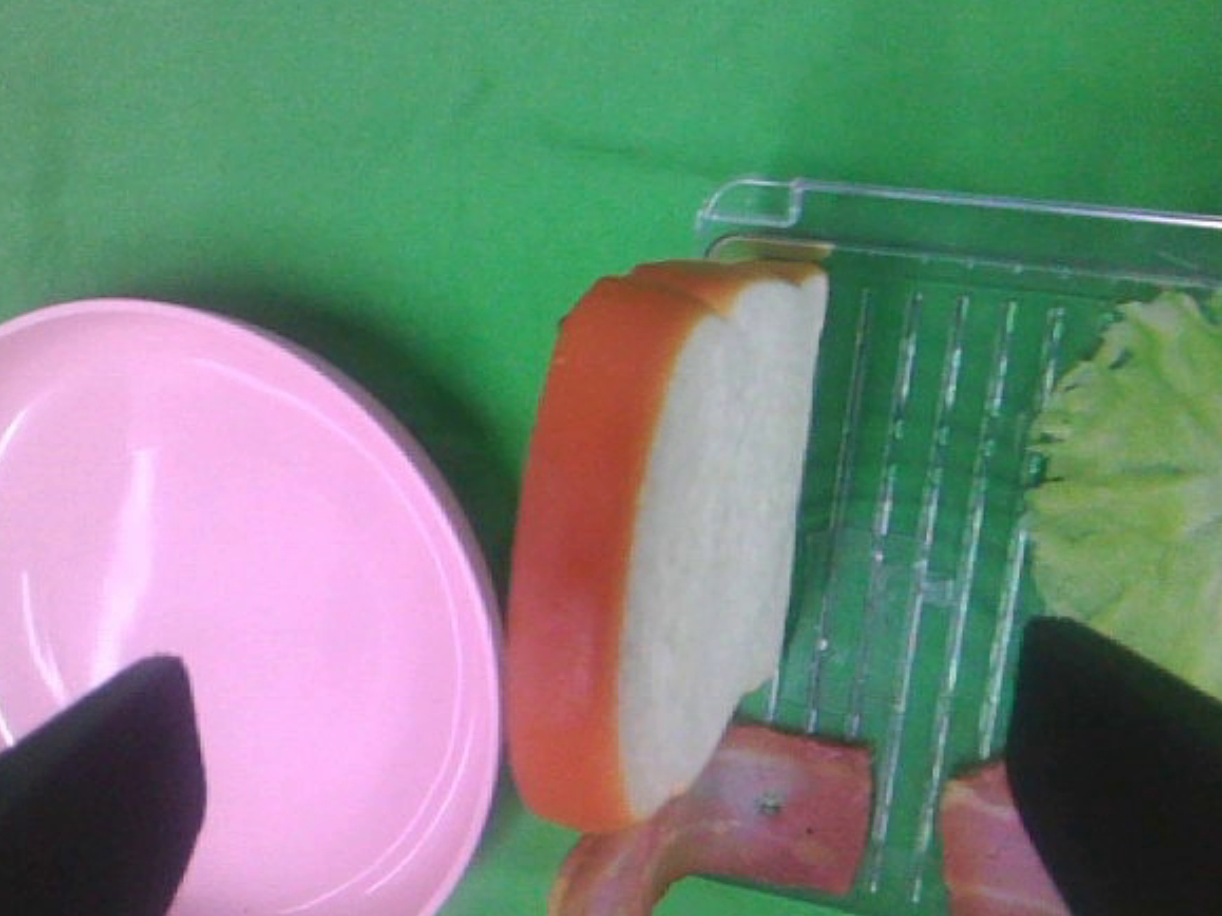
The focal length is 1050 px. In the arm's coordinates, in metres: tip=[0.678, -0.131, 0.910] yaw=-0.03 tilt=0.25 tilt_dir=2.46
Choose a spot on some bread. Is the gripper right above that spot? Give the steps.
Bread: pixel (680, 528)
Spot straight below the gripper: (625, 611)
Error right in the image ~ 0.007 m
Error up in the image ~ 0.007 m
Image right, in the arm's axes = (cos(yaw), sin(yaw)) = (cos(-0.03), sin(-0.03)) = (1.000, -0.030)
Image up, in the arm's axes = (-sin(yaw), cos(yaw)) = (0.030, 1.000)
Move = error right * image right + error up * image up = 0.007 * (1.000, -0.030) + 0.007 * (0.030, 1.000) = (0.007, 0.007) m
Goal = tip + move = (0.678, -0.131) + (0.007, 0.007) = (0.685, -0.124) m
Distance to move = sqrt(0.007**2 + 0.007**2) = 0.010 m
Lined up (within 0.02 m)? 0.010 < 0.02, so yes
